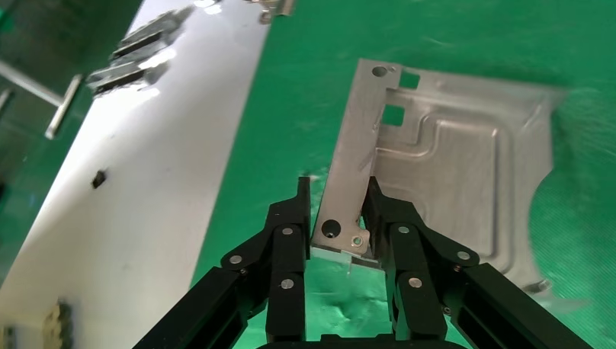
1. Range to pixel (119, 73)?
Maybe 606 millimetres.
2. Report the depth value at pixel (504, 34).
It's roughly 237 millimetres from the lens.
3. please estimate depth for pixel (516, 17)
Its depth is about 240 millimetres.
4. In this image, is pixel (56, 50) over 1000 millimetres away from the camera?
yep
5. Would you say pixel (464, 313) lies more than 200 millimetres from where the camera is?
nope
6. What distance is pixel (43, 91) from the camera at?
1988 millimetres from the camera.
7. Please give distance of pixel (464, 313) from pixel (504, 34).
Close to 219 millimetres.
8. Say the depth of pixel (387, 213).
Roughly 129 millimetres from the viewpoint.
